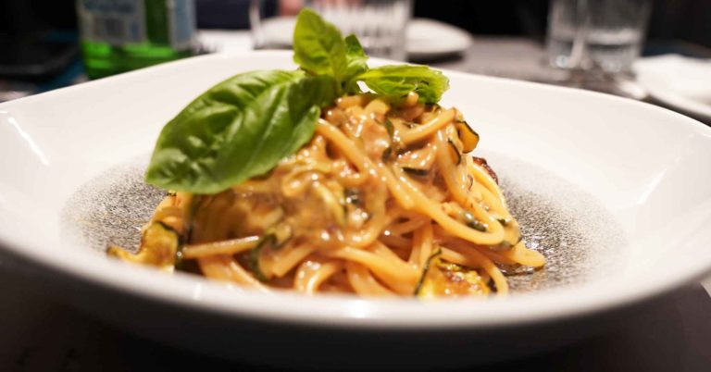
the spaghetti at x=355, y=211 major axis length ... 4.7 inches
the basil sprig at x=273, y=111 major axis length ... 3.5 inches
